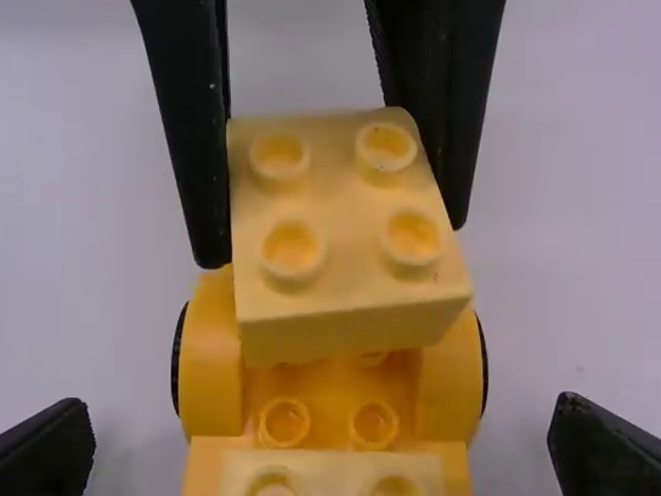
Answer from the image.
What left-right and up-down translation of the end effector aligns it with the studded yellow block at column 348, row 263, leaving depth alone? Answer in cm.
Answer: right: 0, up: 4
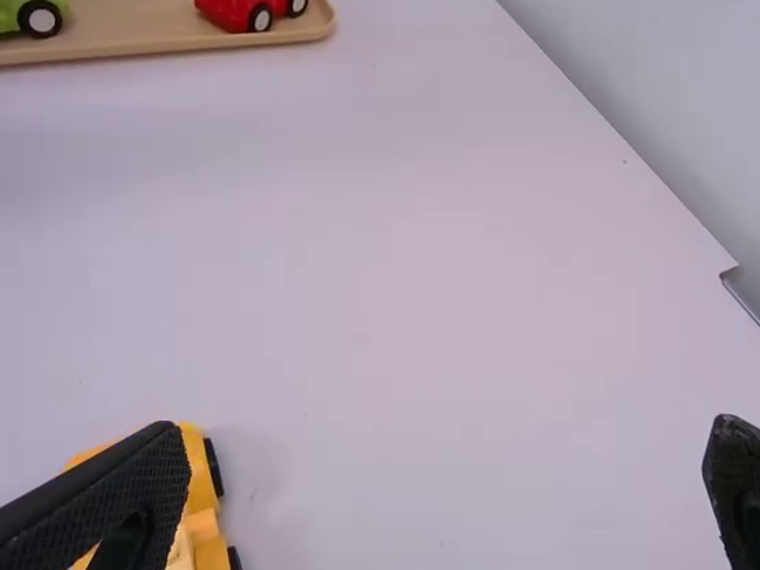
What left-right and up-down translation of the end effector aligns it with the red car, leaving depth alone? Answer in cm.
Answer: left: 17, up: 6
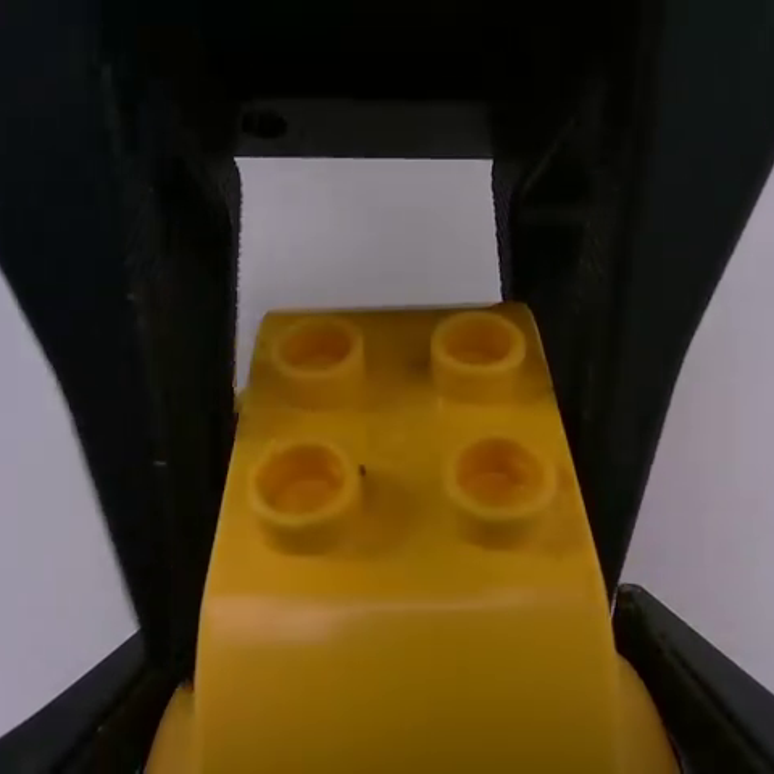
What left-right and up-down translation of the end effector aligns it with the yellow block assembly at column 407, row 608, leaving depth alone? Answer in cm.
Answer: left: 0, up: 4
